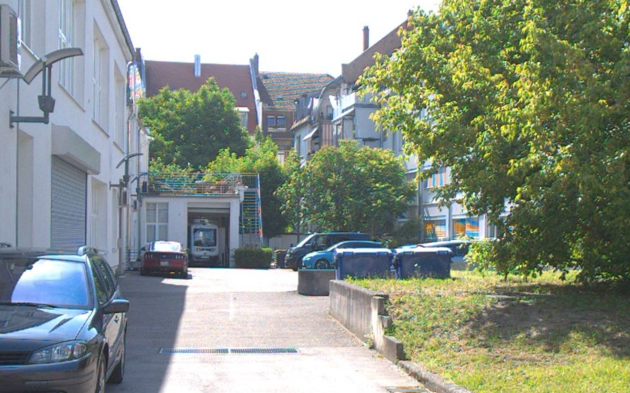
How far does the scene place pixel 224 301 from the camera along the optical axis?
24668 millimetres

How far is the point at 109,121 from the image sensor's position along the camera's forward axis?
32.7 metres

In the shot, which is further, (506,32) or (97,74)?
(97,74)

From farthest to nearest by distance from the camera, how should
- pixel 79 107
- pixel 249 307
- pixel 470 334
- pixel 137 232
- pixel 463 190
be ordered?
pixel 137 232 > pixel 79 107 > pixel 249 307 > pixel 463 190 > pixel 470 334

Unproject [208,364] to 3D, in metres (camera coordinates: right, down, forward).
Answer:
(-1.41, 2.12, 12.95)

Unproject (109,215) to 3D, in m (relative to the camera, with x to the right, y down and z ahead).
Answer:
(-6.87, 0.61, 32.80)

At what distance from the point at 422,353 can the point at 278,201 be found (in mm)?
55499

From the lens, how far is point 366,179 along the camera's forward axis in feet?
206

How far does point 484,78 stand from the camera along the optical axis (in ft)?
49.7

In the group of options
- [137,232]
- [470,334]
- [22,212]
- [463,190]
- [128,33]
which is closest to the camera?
[470,334]

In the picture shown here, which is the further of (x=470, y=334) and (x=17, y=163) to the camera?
(x=17, y=163)

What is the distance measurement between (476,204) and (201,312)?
7.30 meters

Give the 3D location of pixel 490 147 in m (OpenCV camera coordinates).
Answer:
(2.63, -0.70, 14.87)

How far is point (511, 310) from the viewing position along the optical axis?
13982 millimetres

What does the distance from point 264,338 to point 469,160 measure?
436 centimetres

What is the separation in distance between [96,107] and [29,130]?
43.6ft

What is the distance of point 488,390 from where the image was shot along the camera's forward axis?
32.3 feet

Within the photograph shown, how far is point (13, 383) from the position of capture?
7.17 meters

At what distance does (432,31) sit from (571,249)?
4.72 meters

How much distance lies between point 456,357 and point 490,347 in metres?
0.56

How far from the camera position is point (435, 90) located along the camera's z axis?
1714cm

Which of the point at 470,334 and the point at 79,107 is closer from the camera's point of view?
the point at 470,334

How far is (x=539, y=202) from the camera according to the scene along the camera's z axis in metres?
14.4
